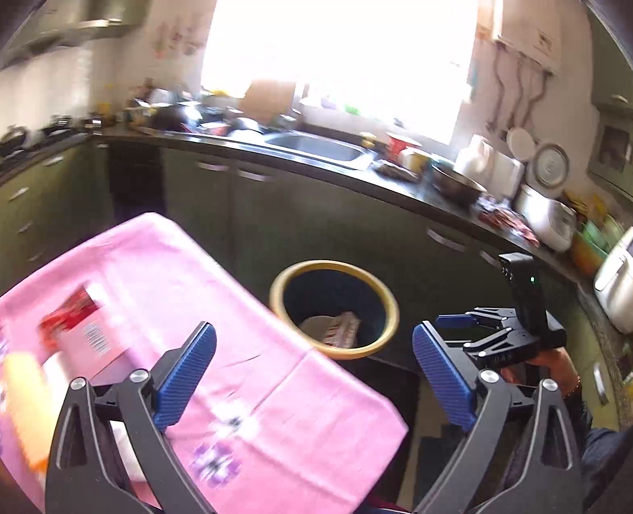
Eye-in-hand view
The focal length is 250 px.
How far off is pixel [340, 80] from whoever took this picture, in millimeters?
960 mm
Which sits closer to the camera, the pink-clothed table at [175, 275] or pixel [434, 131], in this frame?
the pink-clothed table at [175, 275]
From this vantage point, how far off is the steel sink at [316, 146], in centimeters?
99.0 cm
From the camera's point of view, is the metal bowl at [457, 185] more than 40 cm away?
yes
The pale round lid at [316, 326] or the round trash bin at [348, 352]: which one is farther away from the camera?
the pale round lid
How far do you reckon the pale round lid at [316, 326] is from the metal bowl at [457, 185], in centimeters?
56.0 cm
